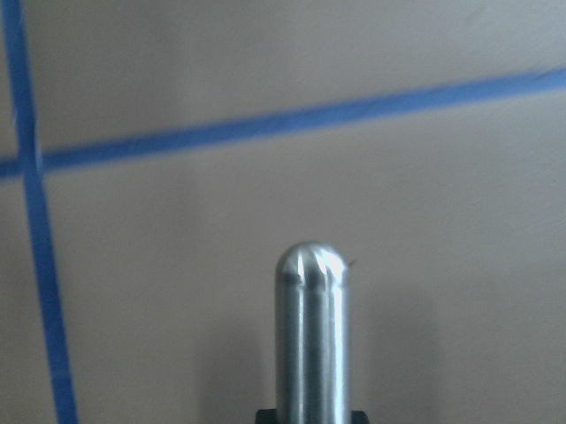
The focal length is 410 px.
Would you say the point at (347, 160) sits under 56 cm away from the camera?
yes
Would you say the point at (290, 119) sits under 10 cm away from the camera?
no
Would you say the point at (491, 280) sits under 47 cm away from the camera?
yes
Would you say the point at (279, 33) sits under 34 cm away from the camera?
yes
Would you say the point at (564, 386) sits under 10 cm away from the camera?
no
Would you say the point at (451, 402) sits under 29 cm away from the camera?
yes
